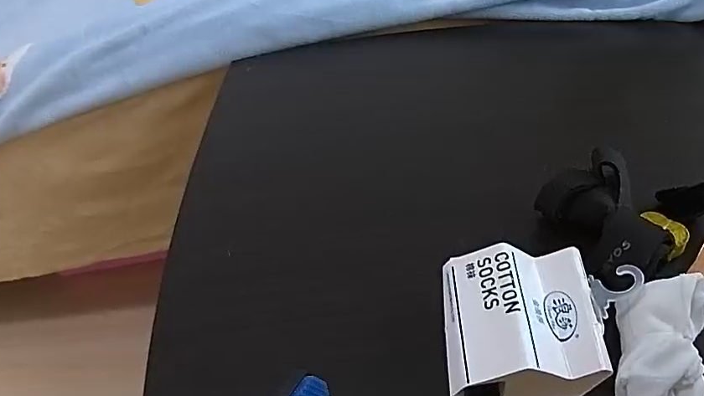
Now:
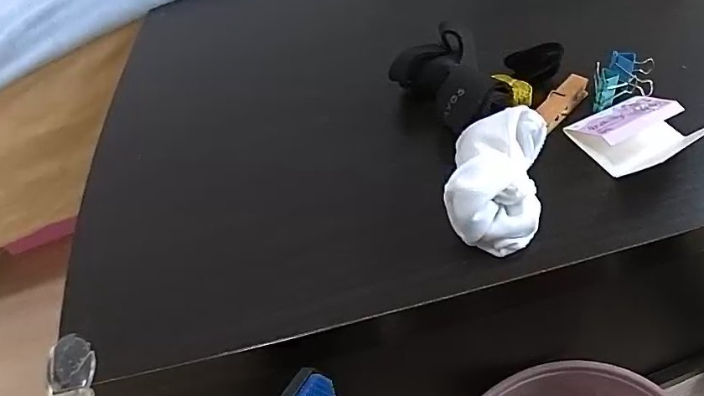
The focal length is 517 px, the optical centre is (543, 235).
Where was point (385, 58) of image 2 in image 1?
[523, 173]
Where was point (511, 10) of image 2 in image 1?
[648, 119]
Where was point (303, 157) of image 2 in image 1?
[435, 294]
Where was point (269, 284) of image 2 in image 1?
out of view
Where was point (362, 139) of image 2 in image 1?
hidden
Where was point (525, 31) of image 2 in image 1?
[665, 148]
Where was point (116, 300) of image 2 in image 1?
out of view
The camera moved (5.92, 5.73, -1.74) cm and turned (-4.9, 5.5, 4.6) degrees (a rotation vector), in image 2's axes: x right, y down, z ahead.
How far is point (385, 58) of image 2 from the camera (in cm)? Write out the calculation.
Same point in image 1: (523, 173)
Lens distortion: too large to triangulate
Depth by eye ≈ 33.0 cm
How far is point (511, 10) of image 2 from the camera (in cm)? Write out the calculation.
Same point in image 1: (648, 119)
Lens distortion: too large to triangulate
Depth by eye ≈ 38.2 cm
